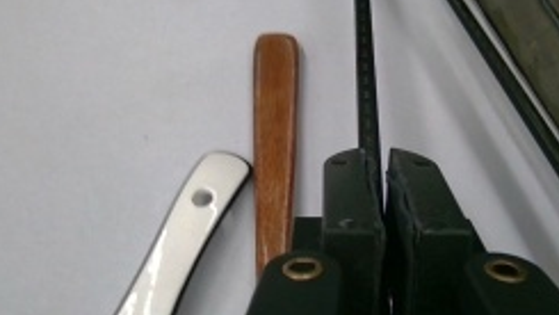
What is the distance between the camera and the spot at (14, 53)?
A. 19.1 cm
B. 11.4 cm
A
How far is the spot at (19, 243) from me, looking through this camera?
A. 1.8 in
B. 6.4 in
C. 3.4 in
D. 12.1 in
B
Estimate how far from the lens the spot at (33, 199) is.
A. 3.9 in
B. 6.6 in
B
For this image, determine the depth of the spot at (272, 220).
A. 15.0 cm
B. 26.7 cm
A
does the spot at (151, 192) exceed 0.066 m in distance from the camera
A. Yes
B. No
A
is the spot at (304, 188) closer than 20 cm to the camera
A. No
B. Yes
B
